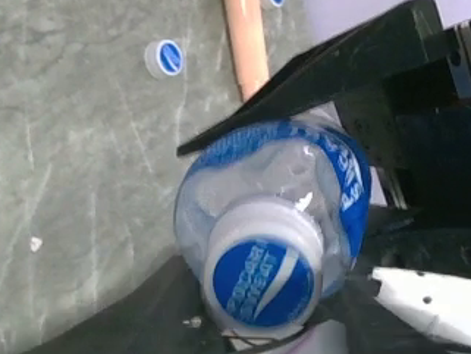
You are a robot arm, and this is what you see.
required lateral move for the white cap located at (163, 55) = left
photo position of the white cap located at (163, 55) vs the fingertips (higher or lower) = higher
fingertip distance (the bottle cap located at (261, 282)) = 1.4 centimetres
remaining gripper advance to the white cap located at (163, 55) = 30.0 centimetres
